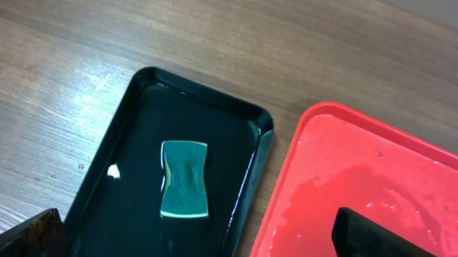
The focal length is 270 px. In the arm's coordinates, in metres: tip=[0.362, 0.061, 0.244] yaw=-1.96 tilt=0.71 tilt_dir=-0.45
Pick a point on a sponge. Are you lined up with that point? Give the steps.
Sponge: pixel (185, 203)
Where the gripper would land if lowered straight down: (188, 206)
Error right in the picture ≈ -0.003 m
Error up in the picture ≈ 0.003 m
Picture right, in the arm's axes = (cos(yaw), sin(yaw)) = (cos(-1.96), sin(-1.96)) = (-0.379, -0.925)
Picture up, in the arm's axes = (-sin(yaw), cos(yaw)) = (0.925, -0.379)
Move = error right · picture right + error up · picture up = -0.003 · (-0.379, -0.925) + 0.003 · (0.925, -0.379) = (0.004, 0.002) m
New position = tip + move = (0.362, 0.061) + (0.004, 0.002) = (0.366, 0.063) m
Distance to move = √(0.004² + 0.002²) = 0.004 m
Lined up (within 0.02 m)? 0.004 < 0.02, so yes
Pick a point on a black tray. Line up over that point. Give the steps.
Black tray: pixel (127, 242)
Where the gripper would land if lowered straight down: (188, 206)
Error right in the picture ≈ -0.072 m
Error up in the picture ≈ -0.044 m
Picture right, in the arm's axes = (cos(yaw), sin(yaw)) = (cos(-1.96), sin(-1.96)) = (-0.379, -0.925)
Picture up, in the arm's axes = (-sin(yaw), cos(yaw)) = (0.925, -0.379)
Move = error right · picture right + error up · picture up = -0.072 · (-0.379, -0.925) + (-0.044) · (0.925, -0.379) = (-0.013, 0.083) m
New position = tip + move = (0.362, 0.061) + (-0.013, 0.083) = (0.349, 0.144) m
Distance to move = √((-0.013)² + 0.083²) = 0.084 m
Lined up already (within 0.02 m)? 0.084 ≥ 0.02, so no
